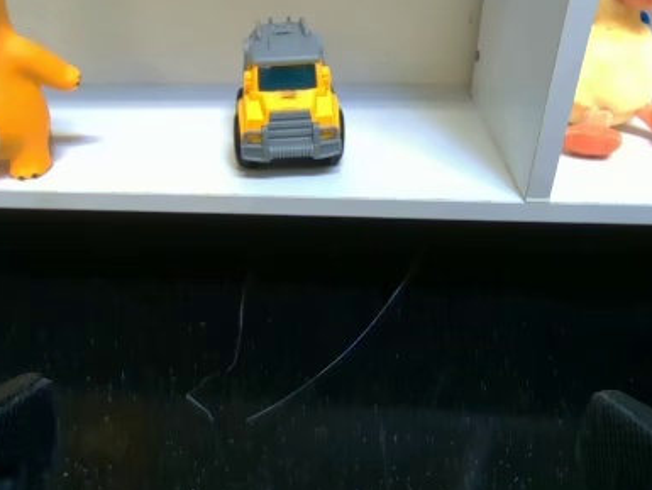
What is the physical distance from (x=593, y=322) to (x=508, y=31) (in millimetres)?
187

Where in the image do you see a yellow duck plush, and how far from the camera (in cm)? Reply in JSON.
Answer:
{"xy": [624, 53], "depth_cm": 33.7}

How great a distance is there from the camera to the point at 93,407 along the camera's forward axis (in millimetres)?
286

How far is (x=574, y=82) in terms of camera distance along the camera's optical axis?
0.873 feet

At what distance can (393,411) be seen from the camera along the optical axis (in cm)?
28.9

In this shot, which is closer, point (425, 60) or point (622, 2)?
point (622, 2)

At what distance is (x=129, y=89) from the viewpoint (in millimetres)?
460

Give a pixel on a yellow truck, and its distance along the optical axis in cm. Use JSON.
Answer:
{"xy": [288, 95], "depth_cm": 30.1}

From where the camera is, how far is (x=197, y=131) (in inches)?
14.81

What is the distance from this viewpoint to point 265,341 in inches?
13.08

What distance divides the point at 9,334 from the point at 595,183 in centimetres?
35.9

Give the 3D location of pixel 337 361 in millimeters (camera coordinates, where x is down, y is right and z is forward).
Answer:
(68, 6, 319)

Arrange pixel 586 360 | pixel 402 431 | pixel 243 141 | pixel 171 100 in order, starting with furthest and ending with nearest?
pixel 171 100 > pixel 586 360 > pixel 243 141 > pixel 402 431

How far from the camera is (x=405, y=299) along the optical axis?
369 millimetres

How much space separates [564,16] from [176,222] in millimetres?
314

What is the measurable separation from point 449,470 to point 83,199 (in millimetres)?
240

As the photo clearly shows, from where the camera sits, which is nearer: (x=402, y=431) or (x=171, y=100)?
(x=402, y=431)

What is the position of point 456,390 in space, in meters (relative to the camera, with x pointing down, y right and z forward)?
(0.079, 0.070, 0.301)

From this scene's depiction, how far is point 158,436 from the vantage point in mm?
271
